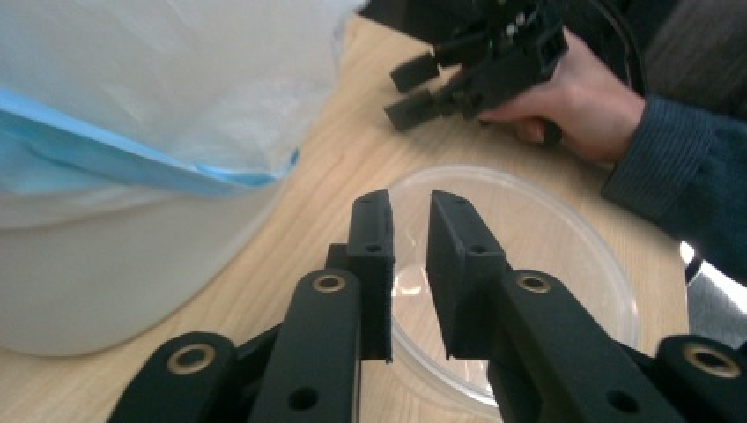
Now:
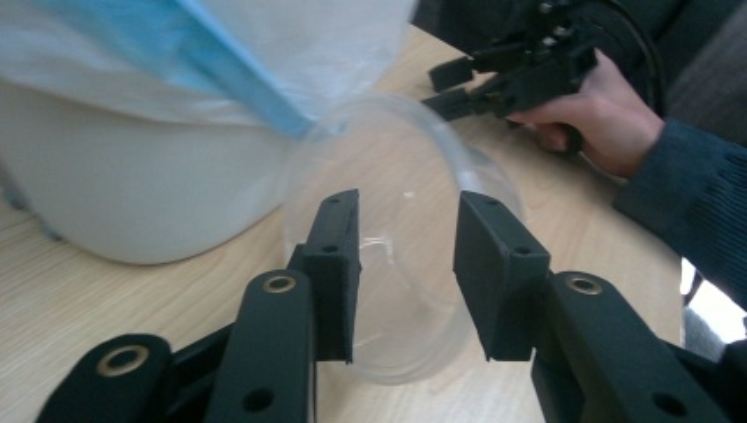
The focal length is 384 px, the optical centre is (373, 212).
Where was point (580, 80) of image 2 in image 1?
[550, 68]
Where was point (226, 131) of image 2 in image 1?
[134, 211]
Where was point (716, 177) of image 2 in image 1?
[707, 156]
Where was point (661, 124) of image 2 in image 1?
[642, 104]
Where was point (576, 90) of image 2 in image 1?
[548, 78]
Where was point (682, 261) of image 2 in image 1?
[681, 249]
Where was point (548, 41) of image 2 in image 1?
[511, 30]
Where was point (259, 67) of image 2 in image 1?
[143, 148]
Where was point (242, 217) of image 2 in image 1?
[190, 281]
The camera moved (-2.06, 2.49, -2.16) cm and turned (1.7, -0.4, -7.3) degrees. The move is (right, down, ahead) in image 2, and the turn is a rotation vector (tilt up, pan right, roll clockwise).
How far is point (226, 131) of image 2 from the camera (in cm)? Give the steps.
In image 1: (134, 211)
Lens distortion: small
With the camera's turn undone = (134, 211) rotated by (-1.7, 0.4, 7.3) degrees = (139, 192)
Parallax in x = 139 - 226 = -87 px
Pixels from centre = 139 - 373 = -234 px
Depth = (focal length × move right - pixels from centre × move ahead) / parallax = (384 × (-2.06) - (-234) × (-2.16)) / (-87) = (-791.04 - 505.44) / (-87) = -1296.48 / (-87) = 14.9 cm
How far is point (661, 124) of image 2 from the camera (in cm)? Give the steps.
In image 1: (642, 104)
Lens distortion: small
With the camera's turn undone = (642, 104) rotated by (-1.7, 0.4, 7.3) degrees = (655, 151)
Parallax in y = 151 - 124 = 27 px
Pixels from centre = 151 - 212 = -61 px
Depth = (focal length × move down - pixels from centre × move ahead) / parallax = (384 × 2.49 - (-61) × (-2.16)) / 27 = (956.16 - 131.76) / 27 = 824.4 / 27 = 30.5 cm
